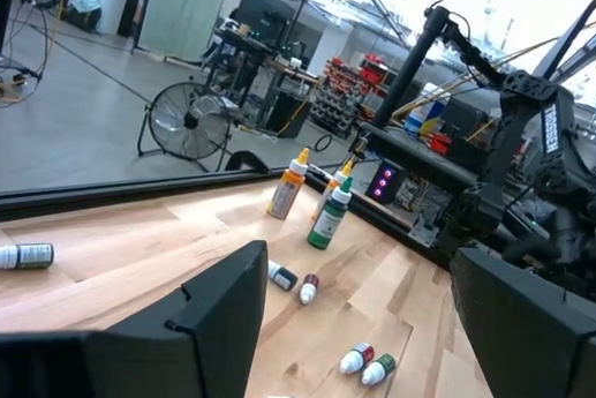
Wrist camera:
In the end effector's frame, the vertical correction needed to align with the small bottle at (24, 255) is 9.3 cm down.
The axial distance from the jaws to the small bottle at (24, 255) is 16.7 cm.
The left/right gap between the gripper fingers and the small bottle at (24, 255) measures 25.8 cm to the left.
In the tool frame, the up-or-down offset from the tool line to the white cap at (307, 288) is 19.6 cm down.
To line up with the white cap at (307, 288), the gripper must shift left.
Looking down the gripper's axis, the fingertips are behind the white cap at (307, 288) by 27.4 cm.
